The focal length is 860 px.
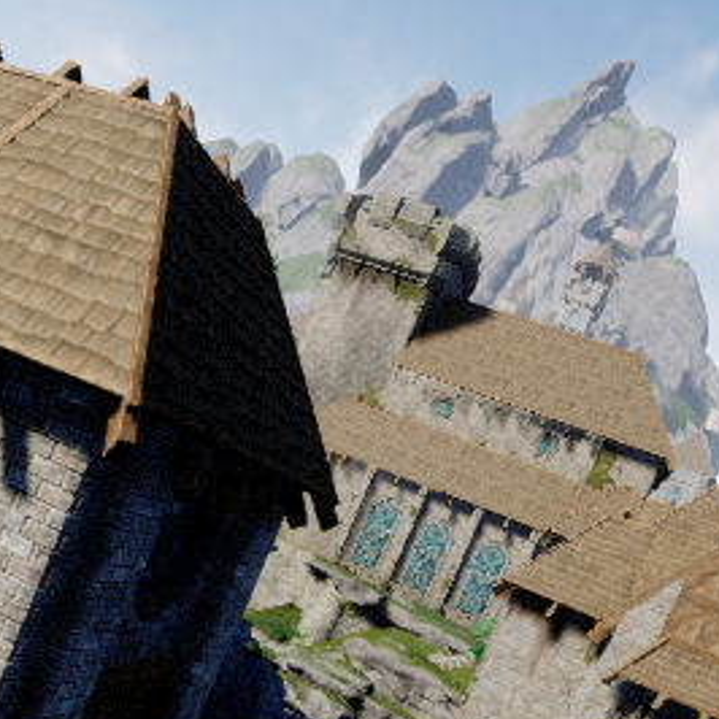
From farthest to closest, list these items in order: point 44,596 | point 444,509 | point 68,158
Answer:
point 444,509 → point 68,158 → point 44,596

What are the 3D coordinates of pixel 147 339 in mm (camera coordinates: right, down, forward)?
(-1858, -157, 7531)

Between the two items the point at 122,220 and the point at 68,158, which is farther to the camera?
the point at 68,158

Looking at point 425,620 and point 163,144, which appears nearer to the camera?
point 163,144

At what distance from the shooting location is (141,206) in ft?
29.3

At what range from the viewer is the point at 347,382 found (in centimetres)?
5174

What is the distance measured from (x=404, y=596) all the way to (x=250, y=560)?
34.5m

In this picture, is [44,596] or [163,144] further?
[163,144]

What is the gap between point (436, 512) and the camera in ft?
150

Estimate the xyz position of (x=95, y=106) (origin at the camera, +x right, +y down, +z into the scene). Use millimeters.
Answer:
(-3022, -2782, 10221)

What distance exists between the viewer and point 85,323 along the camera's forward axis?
7.71 metres

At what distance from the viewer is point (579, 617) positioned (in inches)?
1022

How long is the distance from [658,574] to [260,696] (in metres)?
15.3

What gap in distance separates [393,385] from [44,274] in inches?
1704

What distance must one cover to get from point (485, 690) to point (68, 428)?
21.5m

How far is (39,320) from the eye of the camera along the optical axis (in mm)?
7699

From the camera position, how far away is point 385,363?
5157cm

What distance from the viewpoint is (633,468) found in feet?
155

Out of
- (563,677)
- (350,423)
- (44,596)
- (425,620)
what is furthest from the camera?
(350,423)

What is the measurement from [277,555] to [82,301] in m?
39.8

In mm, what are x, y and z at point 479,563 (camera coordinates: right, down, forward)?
(6106, 10595, 44483)

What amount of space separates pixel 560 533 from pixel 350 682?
48.1ft

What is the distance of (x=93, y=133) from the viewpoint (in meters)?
9.83
